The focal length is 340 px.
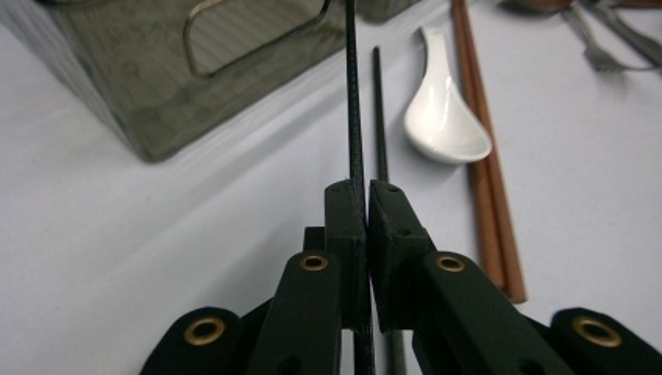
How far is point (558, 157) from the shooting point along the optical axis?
190 millimetres

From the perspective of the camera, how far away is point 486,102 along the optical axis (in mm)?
198

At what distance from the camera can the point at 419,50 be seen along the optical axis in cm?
23.0

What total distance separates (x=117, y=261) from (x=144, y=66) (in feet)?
0.253

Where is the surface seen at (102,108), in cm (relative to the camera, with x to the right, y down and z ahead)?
(-9.8, -3.4, 14.5)

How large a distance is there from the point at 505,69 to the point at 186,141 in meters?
0.207

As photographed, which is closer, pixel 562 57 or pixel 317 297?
pixel 317 297

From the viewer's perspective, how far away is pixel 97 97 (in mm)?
134

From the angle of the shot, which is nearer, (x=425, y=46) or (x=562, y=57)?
(x=425, y=46)

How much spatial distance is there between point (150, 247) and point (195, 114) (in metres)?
0.063

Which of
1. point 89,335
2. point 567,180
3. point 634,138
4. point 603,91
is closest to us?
point 89,335

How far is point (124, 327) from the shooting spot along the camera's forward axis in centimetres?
12.3

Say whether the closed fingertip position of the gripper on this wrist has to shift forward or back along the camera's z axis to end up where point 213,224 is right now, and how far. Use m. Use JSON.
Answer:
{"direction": "forward", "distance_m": 0.035}

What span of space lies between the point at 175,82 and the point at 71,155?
69 millimetres

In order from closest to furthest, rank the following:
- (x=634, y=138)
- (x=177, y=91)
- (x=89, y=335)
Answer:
(x=89, y=335)
(x=177, y=91)
(x=634, y=138)

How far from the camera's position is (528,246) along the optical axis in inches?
6.20

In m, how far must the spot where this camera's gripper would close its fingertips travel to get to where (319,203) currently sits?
0.048

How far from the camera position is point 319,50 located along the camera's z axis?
201 mm

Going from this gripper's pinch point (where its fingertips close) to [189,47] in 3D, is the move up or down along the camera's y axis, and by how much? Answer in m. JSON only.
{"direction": "up", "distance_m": 0.062}

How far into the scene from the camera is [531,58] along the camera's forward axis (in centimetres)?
23.8

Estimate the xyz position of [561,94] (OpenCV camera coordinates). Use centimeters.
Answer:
(15.0, -6.1, 22.0)

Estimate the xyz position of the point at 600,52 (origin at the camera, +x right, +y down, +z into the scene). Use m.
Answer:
(0.197, -0.099, 0.246)

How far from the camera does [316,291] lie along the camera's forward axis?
6.3 cm

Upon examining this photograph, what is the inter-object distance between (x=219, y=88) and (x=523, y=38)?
226 mm

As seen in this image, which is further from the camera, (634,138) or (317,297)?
(634,138)

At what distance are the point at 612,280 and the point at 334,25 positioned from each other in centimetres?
19.1

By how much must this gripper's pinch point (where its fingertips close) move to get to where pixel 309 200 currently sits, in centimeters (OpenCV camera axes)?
(-2.0, -0.1, 4.5)
